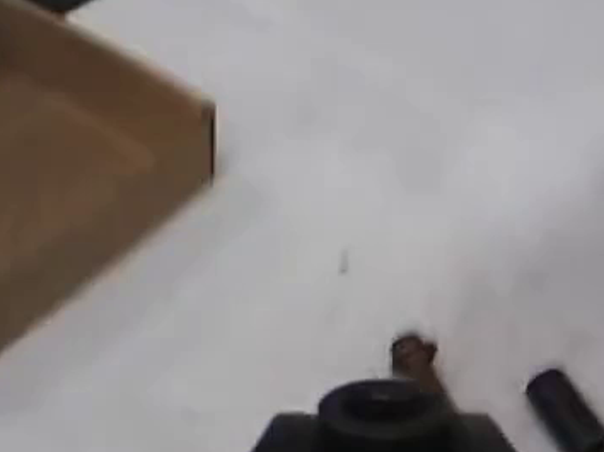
true distance point (202, 244) to point (589, 377) - 17.5 centimetres
measured depth of point (509, 166) - 42.0 centimetres
point (92, 178) → point (509, 166) length - 20.3 centimetres
point (589, 377) depth - 33.0 centimetres
point (531, 140) depth (from camera) - 43.4 centimetres
